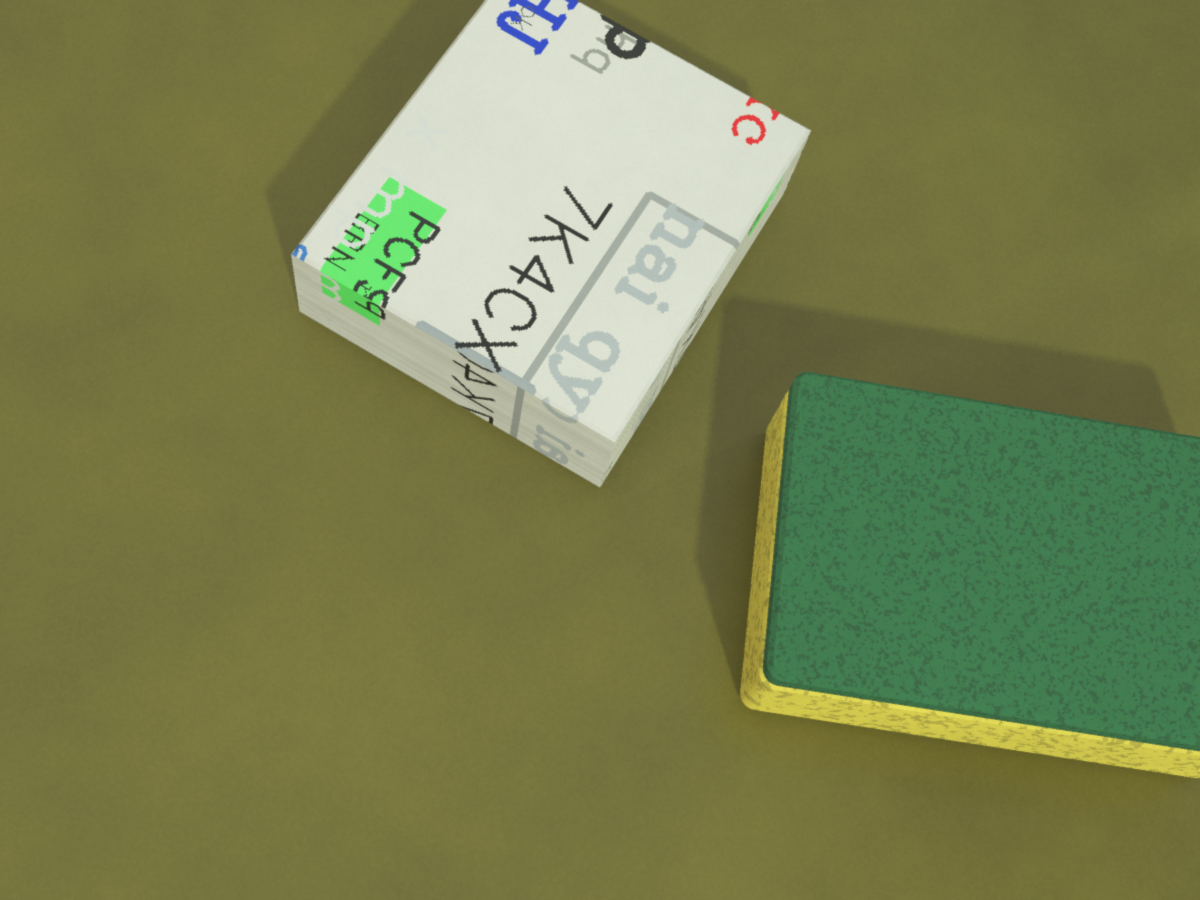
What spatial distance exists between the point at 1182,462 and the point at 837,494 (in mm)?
71

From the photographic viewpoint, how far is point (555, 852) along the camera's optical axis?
11.96 inches

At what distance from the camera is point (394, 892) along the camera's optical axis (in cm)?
29.8

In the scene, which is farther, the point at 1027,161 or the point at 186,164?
the point at 1027,161

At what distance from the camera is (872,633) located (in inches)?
11.66

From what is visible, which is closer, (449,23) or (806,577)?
(806,577)

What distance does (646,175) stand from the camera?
0.327 meters

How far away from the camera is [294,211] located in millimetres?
346

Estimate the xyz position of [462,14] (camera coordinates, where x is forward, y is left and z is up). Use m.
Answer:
(0.369, 0.032, 0.101)

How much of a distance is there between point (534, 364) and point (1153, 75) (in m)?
0.180

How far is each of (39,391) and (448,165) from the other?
9.5cm

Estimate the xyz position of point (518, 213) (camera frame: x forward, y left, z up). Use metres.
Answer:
(0.321, 0.016, 0.048)

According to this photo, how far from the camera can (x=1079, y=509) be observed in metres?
0.310

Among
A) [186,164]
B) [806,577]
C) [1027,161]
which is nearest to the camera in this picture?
[806,577]

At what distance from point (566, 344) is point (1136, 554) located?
0.118m

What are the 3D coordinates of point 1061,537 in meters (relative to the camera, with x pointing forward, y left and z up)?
(0.307, -0.089, -0.017)

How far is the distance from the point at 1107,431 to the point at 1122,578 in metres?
0.030

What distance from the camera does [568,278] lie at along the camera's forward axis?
1.040ft

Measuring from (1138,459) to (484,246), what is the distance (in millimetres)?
136

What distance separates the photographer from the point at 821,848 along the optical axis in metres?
0.310

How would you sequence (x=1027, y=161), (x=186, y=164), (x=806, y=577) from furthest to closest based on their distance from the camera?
(x=1027, y=161) > (x=186, y=164) > (x=806, y=577)

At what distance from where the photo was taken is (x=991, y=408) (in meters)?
0.316

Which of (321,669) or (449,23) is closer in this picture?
(321,669)
